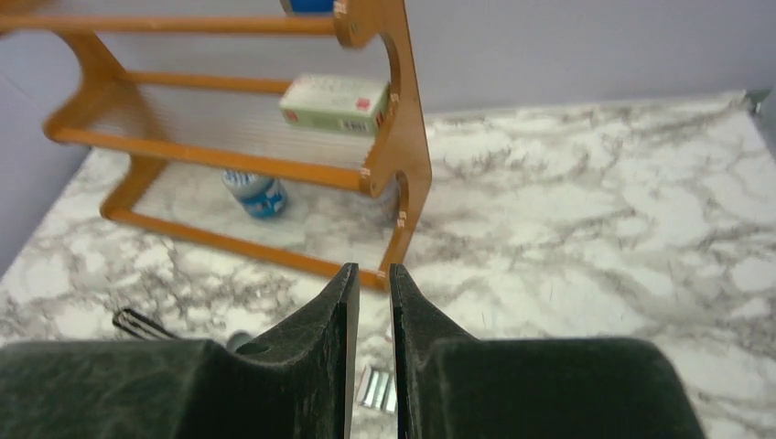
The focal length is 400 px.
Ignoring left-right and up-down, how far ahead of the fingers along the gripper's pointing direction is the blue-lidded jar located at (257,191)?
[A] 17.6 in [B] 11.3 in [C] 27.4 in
B

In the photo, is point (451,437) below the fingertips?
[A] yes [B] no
A

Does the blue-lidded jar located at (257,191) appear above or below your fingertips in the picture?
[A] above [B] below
A

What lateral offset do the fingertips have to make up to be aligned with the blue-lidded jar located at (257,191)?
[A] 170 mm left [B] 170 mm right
A

